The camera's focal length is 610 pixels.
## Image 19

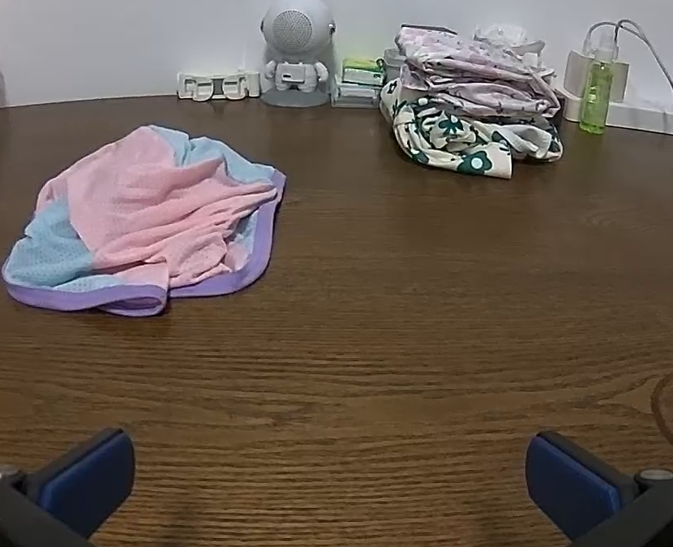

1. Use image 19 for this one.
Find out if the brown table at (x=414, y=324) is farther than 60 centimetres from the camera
No
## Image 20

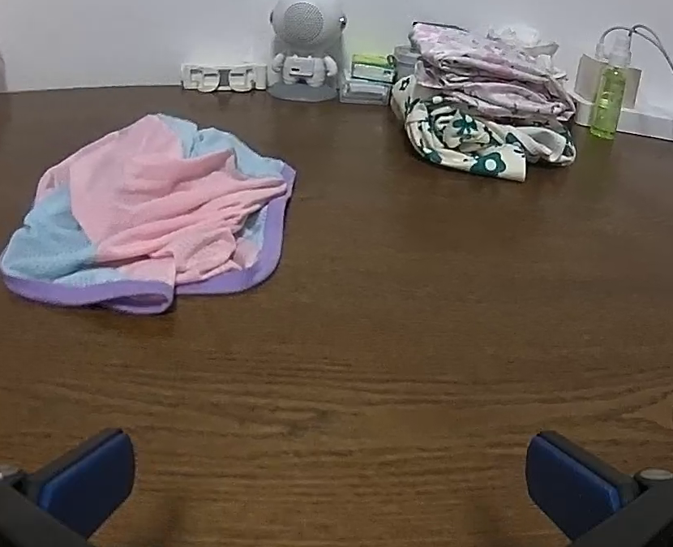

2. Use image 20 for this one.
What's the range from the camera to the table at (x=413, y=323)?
That's 32.2 centimetres.
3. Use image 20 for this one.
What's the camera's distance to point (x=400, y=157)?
53.2 centimetres or so.
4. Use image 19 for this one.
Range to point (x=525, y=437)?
About 25.9 centimetres.
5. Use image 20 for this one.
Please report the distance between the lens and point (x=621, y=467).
Somewhere near 23.5 centimetres.
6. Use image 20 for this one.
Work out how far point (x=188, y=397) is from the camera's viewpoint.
26.3 centimetres from the camera.
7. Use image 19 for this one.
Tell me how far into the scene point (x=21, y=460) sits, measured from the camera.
Approximately 23.4 centimetres.
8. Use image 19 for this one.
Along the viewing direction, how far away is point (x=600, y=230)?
44.3 centimetres or so.
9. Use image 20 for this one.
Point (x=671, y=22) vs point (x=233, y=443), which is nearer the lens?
Point (x=233, y=443) sits closer.
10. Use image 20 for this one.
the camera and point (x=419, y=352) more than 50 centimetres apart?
No
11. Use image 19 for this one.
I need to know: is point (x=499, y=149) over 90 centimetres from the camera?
No
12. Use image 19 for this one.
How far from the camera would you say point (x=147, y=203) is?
It's roughly 39.0 centimetres from the lens.
